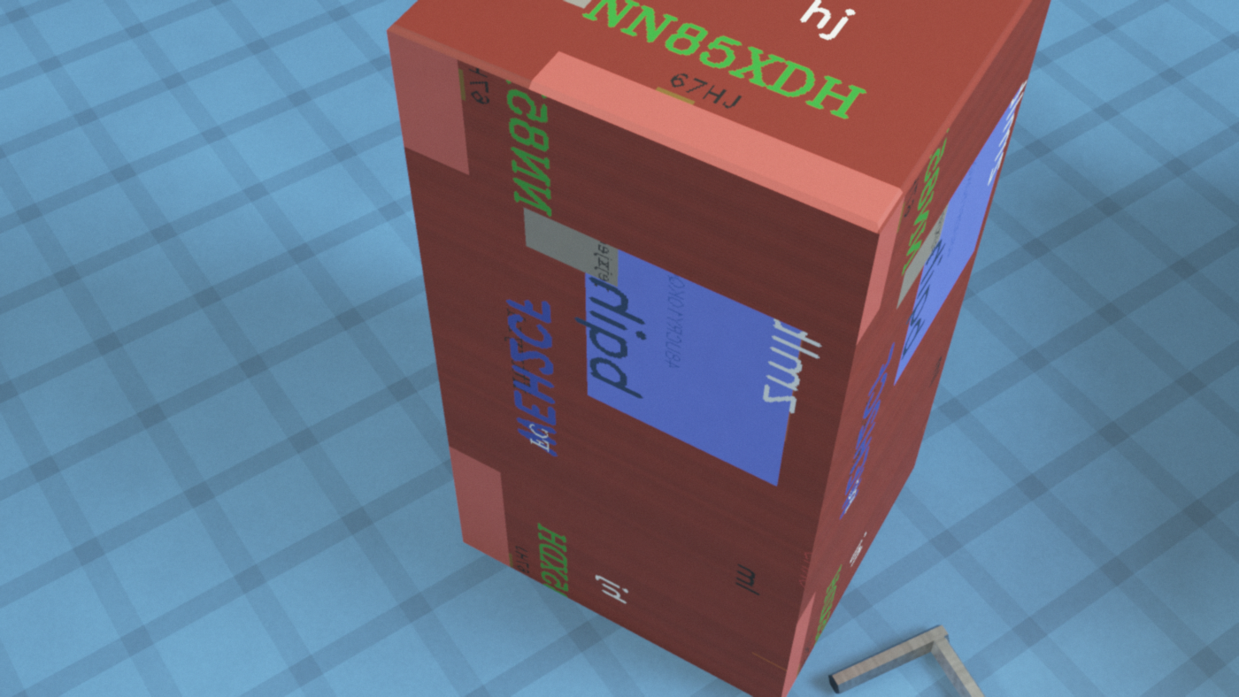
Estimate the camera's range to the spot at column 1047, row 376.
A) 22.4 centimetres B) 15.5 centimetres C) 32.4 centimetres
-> C) 32.4 centimetres
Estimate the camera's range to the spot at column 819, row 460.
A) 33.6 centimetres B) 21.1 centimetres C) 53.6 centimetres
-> B) 21.1 centimetres
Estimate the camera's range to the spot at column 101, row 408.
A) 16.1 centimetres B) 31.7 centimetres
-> B) 31.7 centimetres
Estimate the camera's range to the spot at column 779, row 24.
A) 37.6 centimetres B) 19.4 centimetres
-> B) 19.4 centimetres
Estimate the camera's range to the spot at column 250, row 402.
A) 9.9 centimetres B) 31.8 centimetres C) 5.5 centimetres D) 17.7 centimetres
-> B) 31.8 centimetres
